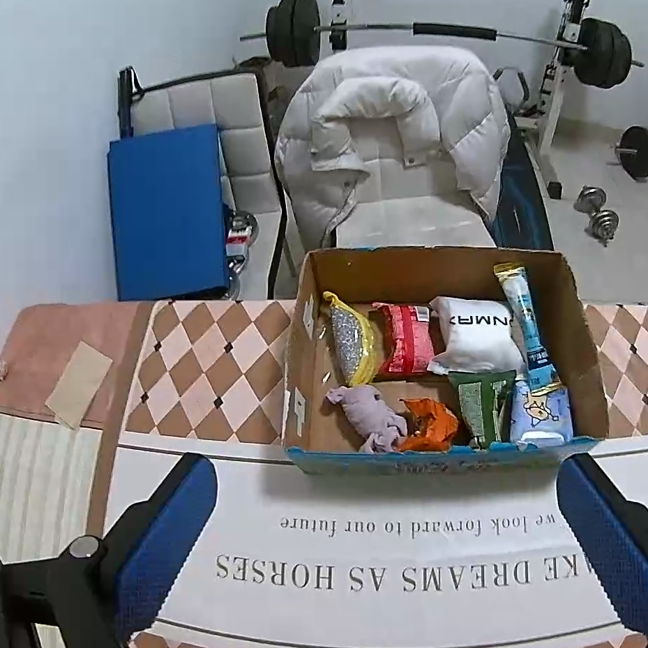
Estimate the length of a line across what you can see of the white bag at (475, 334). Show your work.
Actual size ≈ 9.0 cm
Endpoints: (475, 300), (475, 372)
Size in the image = 372 − 300 = 72 px
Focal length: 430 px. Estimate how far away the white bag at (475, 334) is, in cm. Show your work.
Depth = focal length × actual size ÷ size in the image = 430 × 9.0 ÷ 72 = 53.8 cm
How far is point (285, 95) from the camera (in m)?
1.684
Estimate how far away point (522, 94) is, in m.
1.798
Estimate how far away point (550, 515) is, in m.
0.446
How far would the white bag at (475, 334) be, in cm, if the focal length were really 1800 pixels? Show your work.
Depth = focal length × actual size ÷ size in the image = 1800 × 9.0 ÷ 72 = 225.0 cm
